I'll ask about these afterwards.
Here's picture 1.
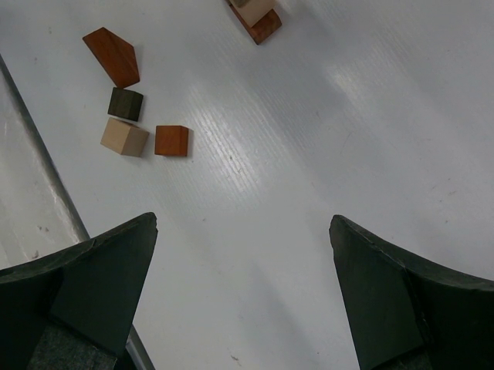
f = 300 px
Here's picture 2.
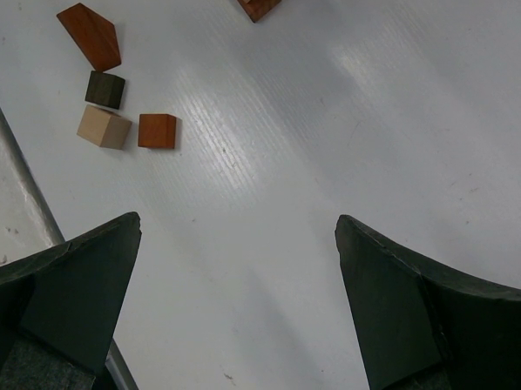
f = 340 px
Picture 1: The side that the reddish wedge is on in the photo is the left.
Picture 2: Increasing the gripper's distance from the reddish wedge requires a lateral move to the right.
